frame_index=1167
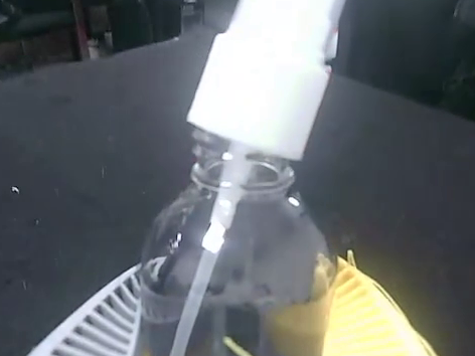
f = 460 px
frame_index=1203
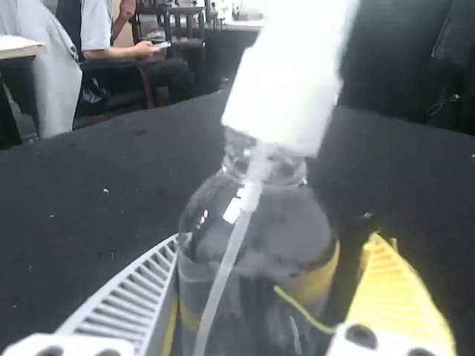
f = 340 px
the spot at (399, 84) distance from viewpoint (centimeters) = 52.6
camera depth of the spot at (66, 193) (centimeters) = 26.9
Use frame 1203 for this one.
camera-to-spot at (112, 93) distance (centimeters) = 128.9
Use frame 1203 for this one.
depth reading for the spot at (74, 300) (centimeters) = 17.9
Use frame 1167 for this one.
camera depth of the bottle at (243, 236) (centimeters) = 8.8
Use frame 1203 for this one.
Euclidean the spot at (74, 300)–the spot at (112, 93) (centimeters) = 122.6
